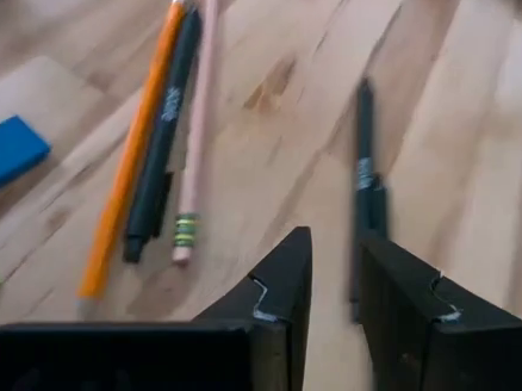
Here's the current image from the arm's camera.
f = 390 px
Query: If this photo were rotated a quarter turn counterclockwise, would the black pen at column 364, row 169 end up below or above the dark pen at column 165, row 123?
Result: above
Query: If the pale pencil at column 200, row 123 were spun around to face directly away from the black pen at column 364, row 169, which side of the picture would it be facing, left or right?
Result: left
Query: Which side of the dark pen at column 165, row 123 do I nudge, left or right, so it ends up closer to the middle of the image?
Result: left
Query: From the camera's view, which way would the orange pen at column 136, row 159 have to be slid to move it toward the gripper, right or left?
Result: right
